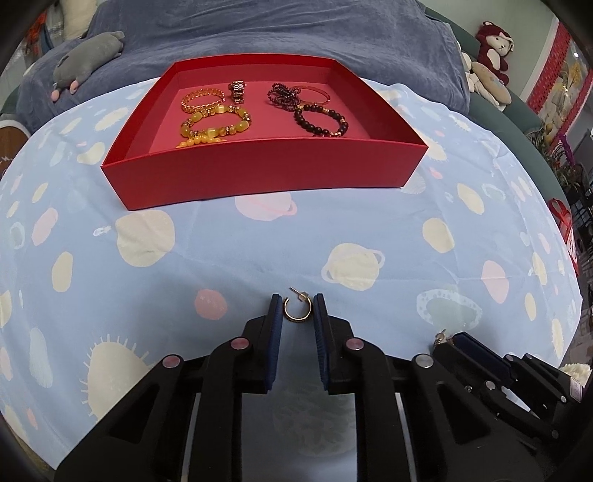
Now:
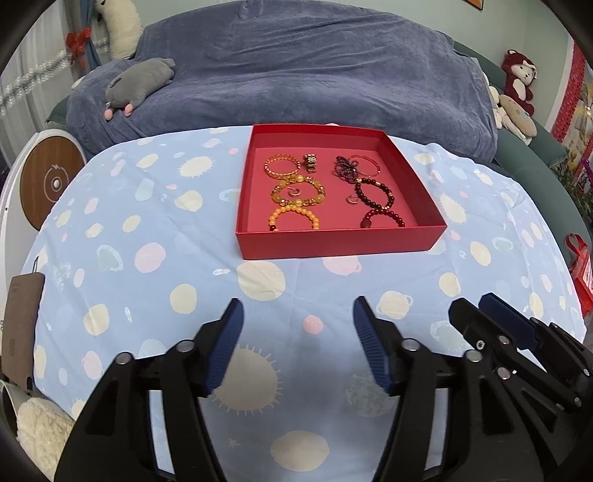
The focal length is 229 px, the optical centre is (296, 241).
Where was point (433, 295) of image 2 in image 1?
[416, 249]
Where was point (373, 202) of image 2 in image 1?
[317, 128]
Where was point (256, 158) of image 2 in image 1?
[175, 98]
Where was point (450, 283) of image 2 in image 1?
[439, 232]
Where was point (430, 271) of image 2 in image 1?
[408, 216]
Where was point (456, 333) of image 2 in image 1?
[457, 309]
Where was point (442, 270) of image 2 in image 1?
[424, 215]
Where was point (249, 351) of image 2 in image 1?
[120, 346]
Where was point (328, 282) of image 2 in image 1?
[239, 232]
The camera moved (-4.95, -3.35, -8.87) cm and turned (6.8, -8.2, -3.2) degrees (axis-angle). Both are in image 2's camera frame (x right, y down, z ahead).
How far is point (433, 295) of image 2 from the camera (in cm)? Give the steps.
Match in image 1: (416, 249)
Lens distortion: too large to triangulate
Depth ~ 22.9 cm
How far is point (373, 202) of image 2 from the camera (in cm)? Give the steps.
Match in image 1: (317, 128)
Lens distortion: too large to triangulate
Depth ~ 30.6 cm
